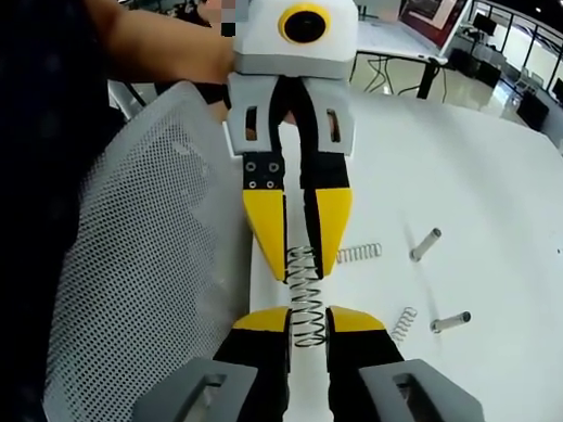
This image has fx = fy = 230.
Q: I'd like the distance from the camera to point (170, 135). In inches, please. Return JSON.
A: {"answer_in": 8.2}
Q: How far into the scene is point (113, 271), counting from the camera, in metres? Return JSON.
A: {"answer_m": 0.140}
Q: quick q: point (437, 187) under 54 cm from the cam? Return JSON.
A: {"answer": true}
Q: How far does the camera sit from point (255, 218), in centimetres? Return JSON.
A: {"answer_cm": 11.5}
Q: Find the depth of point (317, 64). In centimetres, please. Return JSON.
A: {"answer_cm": 12.4}
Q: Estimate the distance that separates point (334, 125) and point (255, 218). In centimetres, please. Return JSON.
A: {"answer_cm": 7.6}
